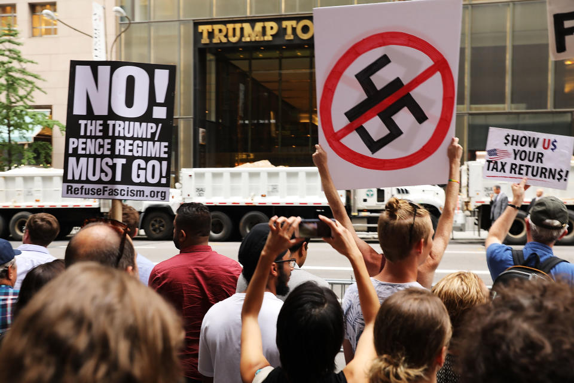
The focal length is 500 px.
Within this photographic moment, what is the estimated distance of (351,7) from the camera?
2875mm

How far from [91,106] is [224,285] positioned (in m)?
2.10

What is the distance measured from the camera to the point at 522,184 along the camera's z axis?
360cm

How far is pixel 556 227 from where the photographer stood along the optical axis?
10.2ft

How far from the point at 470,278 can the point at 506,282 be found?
29 cm

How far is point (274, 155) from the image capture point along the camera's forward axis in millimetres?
26219

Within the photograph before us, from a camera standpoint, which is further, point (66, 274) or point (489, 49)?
point (489, 49)

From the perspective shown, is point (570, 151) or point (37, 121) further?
point (37, 121)

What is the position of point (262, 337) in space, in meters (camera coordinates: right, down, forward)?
(-0.11, 0.66, 2.24)

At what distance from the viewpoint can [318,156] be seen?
2.85 m

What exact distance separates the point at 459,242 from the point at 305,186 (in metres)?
5.40

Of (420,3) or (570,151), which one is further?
(570,151)

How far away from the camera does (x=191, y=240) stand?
3.48 meters

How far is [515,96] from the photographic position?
69.9 ft

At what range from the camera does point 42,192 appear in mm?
18266

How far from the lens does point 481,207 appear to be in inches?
640

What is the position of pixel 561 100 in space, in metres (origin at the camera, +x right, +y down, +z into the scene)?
(11.57, -3.81, 20.86)

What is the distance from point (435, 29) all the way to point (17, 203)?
18.9m

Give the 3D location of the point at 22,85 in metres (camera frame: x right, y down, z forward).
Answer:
(-10.02, -4.00, 18.77)

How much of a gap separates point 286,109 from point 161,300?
85.6 ft

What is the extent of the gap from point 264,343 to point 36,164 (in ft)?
78.0

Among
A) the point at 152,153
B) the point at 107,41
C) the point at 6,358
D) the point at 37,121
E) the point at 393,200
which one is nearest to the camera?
the point at 6,358

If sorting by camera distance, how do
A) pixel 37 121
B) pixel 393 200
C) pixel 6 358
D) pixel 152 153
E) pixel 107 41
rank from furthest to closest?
pixel 107 41, pixel 37 121, pixel 152 153, pixel 393 200, pixel 6 358
